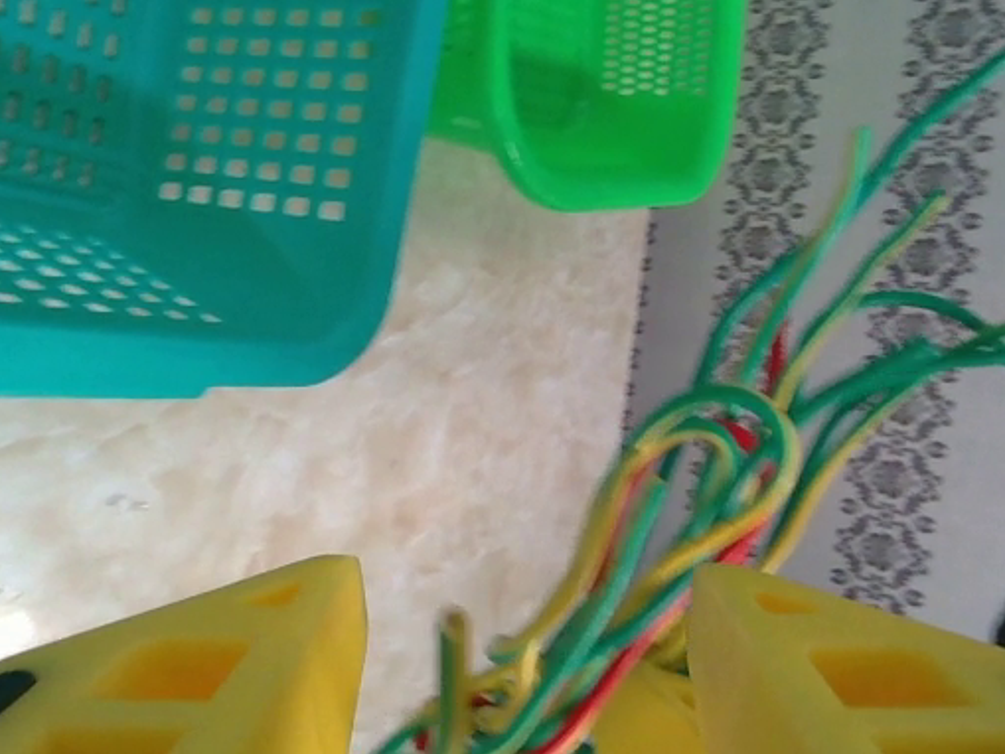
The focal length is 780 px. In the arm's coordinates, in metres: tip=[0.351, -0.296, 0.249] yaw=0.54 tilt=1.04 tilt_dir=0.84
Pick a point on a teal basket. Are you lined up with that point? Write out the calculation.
Teal basket: pixel (172, 32)
Spot straight below the gripper: (4, 414)
Error right in the picture ~ 0.106 m
Error up in the picture ~ 0.096 m
Picture right, in the arm's axes = (cos(yaw), sin(yaw)) = (cos(0.54), sin(0.54)) = (0.858, 0.514)
Picture up, in the arm's axes = (-sin(yaw), cos(yaw)) = (-0.514, 0.858)
Move = error right * picture right + error up * picture up = 0.106 * (0.858, 0.514) + 0.096 * (-0.514, 0.858) = (0.042, 0.137) m
Target = tip + move = (0.351, -0.296) + (0.042, 0.137) = (0.393, -0.159) m
Length of the move = sqrt(0.042**2 + 0.137**2) = 0.143 m
Lined up (within 0.02 m)? 0.143 >= 0.02, so no
